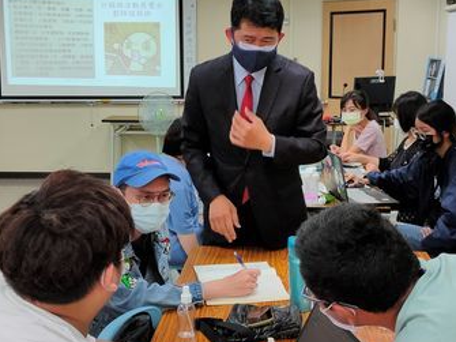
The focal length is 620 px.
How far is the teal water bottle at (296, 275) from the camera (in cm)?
171.6
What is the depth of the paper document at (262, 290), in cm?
193.8
